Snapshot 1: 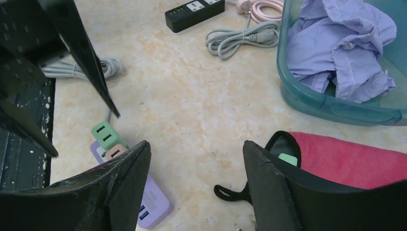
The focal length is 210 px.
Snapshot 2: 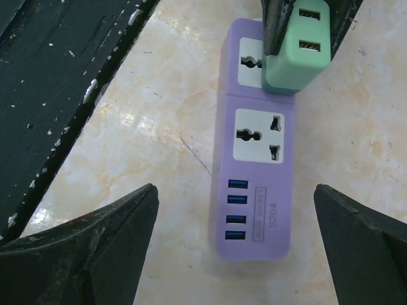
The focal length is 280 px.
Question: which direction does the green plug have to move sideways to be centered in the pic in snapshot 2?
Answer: left

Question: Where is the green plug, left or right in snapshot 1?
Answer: left

